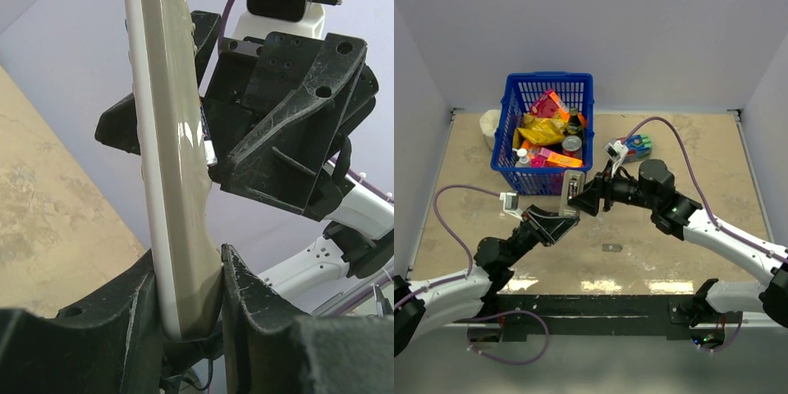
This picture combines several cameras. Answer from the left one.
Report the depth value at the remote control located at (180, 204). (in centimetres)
Depth: 10.2 centimetres.

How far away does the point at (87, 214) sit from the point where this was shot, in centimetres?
The camera is 64.3 centimetres from the point at (87, 214).

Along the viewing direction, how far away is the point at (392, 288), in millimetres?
I'd say 726 millimetres.

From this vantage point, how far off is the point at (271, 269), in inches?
About 20.6 inches from the camera.

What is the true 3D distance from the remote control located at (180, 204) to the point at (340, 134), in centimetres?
The distance is about 23.8 centimetres.

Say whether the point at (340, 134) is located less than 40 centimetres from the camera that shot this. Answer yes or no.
yes

